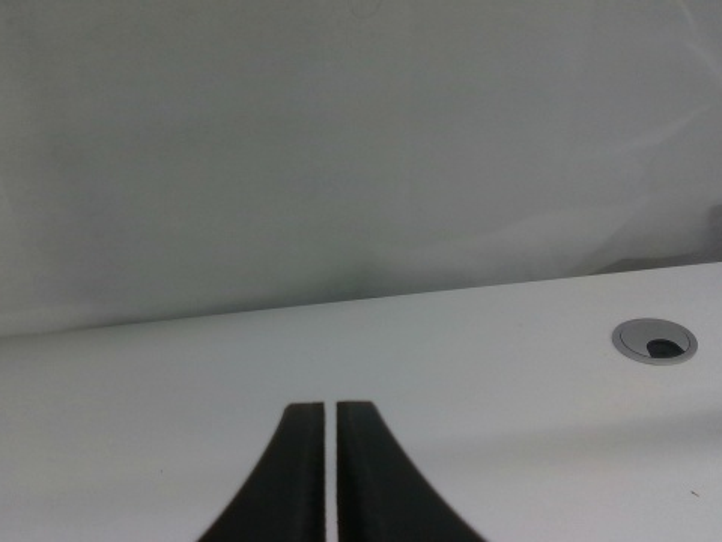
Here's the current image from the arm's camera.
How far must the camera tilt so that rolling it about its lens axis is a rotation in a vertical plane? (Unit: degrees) 29°
